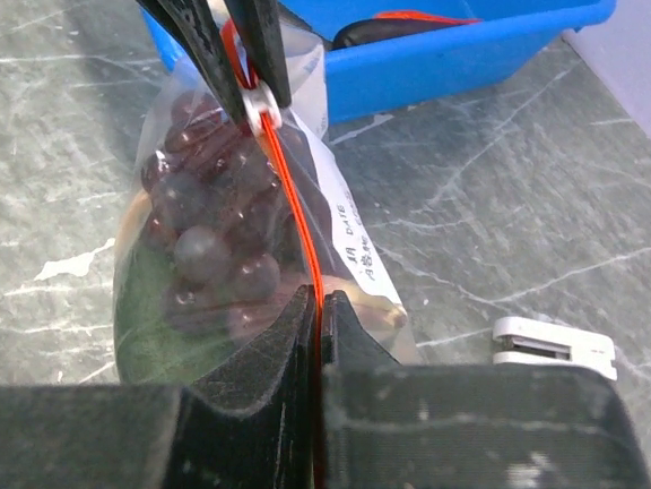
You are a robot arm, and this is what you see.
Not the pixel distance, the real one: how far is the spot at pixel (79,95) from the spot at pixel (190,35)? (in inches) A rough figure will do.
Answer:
Best guess: 13 inches.
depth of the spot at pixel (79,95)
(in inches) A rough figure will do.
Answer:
That's 16 inches.
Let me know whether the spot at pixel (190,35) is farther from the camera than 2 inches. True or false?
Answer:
True.
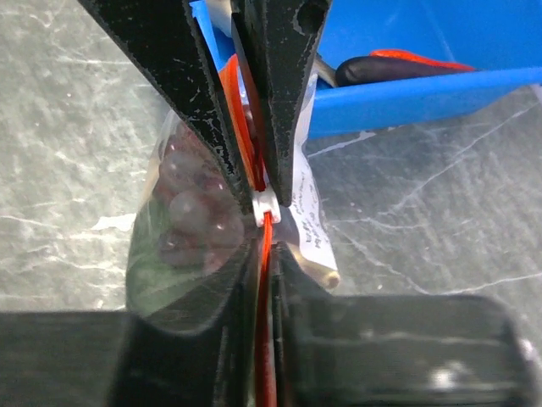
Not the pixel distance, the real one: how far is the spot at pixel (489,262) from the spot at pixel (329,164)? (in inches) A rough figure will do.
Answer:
Best guess: 9 inches.
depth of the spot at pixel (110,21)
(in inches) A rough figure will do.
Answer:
That's 3 inches.
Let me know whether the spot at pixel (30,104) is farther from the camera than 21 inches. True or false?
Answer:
False.
